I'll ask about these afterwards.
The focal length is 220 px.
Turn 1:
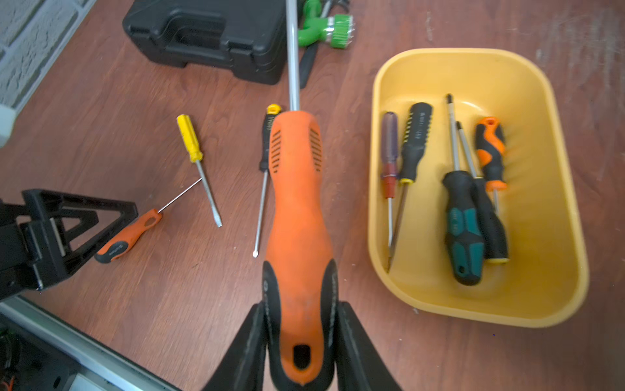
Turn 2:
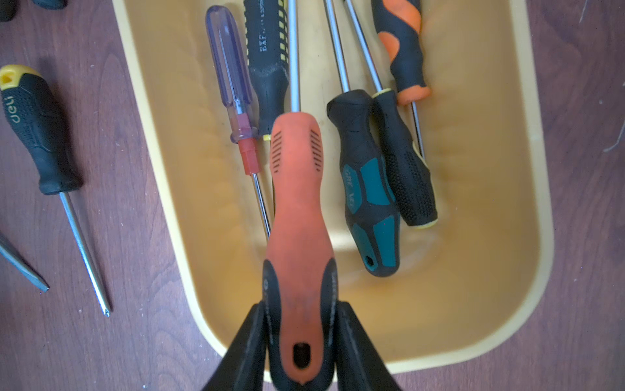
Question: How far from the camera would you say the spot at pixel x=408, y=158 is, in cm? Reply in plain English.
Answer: 13.1 centimetres.

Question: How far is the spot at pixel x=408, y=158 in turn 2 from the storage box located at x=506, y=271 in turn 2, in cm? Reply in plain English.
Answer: Around 6.9 centimetres.

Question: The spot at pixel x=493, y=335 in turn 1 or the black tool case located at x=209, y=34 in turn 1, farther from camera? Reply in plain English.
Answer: The black tool case located at x=209, y=34 in turn 1 is further.

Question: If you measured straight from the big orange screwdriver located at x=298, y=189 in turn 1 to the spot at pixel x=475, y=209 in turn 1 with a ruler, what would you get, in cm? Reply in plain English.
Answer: It's about 22.7 centimetres.

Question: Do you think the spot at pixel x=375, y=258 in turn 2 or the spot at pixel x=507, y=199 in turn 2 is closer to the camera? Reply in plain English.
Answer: The spot at pixel x=507, y=199 in turn 2 sits closer.

